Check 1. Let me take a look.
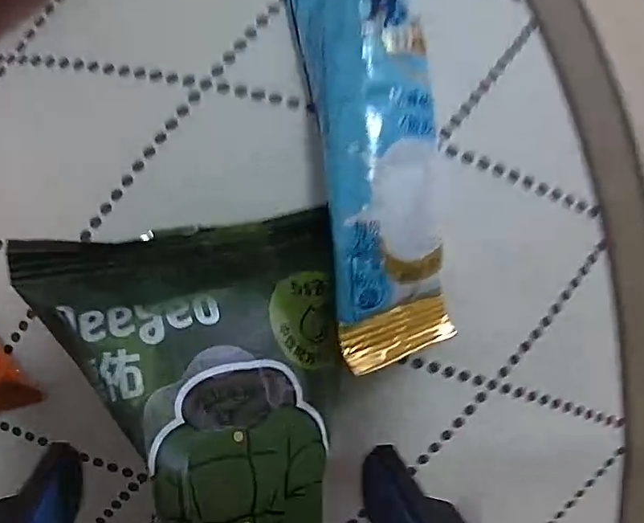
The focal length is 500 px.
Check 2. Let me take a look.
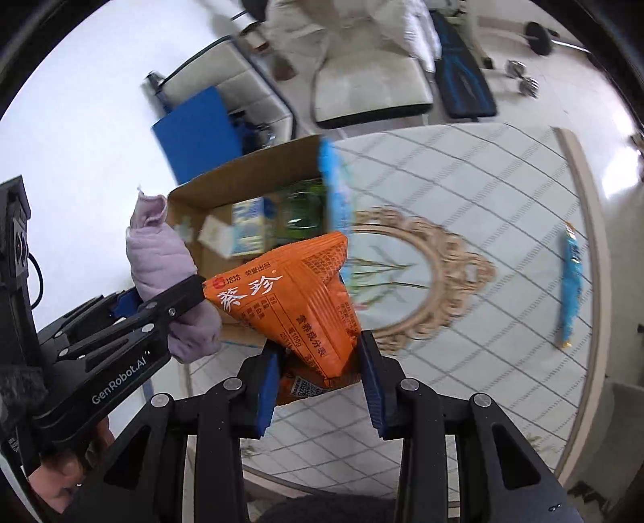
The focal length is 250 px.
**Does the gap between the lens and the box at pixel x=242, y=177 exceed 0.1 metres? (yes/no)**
yes

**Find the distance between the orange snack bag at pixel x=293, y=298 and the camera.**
Close to 0.097 metres.

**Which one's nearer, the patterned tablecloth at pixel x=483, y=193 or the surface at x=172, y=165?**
The patterned tablecloth at pixel x=483, y=193 is closer.

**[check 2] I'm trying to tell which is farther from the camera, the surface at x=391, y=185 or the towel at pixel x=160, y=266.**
The surface at x=391, y=185, I'd say.

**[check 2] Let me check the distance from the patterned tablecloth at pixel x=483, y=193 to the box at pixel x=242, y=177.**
0.358 metres

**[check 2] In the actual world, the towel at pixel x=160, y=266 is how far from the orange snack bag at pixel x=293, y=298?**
0.105 metres

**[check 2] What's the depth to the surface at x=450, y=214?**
About 0.295 metres.

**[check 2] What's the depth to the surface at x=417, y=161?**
About 0.316 metres from the camera.

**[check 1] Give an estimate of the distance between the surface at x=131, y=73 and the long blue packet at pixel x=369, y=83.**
Approximately 0.061 metres.

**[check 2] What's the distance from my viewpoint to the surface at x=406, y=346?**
0.307 metres or so.

